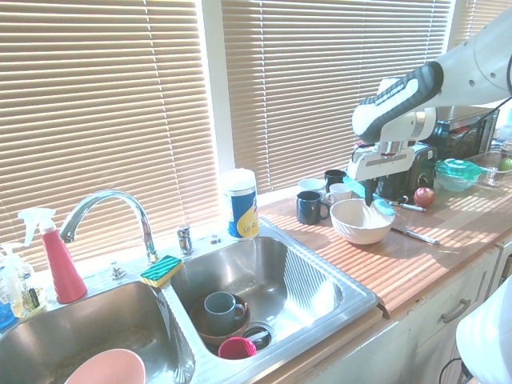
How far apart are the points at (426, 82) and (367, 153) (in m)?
0.298
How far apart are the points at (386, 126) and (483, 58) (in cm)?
21.9
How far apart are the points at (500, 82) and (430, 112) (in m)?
0.218
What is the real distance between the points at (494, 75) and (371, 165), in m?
0.395
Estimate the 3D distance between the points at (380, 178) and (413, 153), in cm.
10.7
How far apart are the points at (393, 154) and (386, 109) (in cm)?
24.4
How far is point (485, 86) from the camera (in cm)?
44.8
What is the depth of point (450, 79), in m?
0.477
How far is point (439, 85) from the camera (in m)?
0.488
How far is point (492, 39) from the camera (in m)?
0.410
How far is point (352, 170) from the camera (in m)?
0.801
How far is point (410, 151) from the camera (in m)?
0.836
